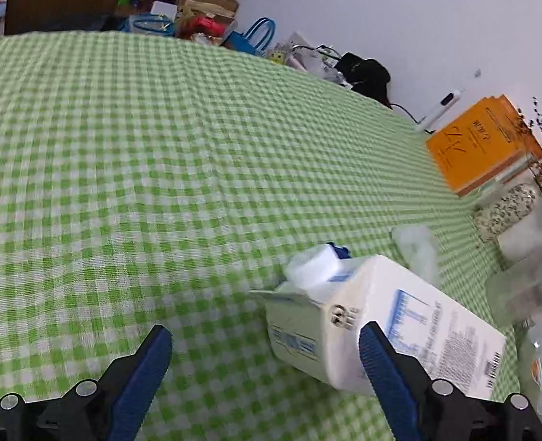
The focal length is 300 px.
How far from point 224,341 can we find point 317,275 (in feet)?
0.231

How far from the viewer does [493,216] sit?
517 mm

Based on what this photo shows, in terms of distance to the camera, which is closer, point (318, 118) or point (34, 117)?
point (34, 117)

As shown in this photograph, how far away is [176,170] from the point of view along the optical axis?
8.59 inches

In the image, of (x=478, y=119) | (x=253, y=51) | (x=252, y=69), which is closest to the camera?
(x=252, y=69)

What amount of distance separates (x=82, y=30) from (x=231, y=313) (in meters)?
0.813

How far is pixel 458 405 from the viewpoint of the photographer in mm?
57

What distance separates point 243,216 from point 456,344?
0.181 m

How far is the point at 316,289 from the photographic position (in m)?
0.144

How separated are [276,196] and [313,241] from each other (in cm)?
5.0

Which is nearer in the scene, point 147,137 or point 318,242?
point 147,137

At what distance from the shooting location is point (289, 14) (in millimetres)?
1212

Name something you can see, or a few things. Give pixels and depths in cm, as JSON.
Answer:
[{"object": "green-and-white checked tablecloth", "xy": [100, 178], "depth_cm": 18.2}]

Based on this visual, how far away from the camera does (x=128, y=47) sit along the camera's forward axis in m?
0.275

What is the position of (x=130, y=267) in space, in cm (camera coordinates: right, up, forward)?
(-8.4, -2.6, 16.2)

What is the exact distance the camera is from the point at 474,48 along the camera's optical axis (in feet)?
1.941

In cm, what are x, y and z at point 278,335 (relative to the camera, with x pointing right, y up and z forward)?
(0.5, -6.8, 16.9)

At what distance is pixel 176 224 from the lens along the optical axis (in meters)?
0.194
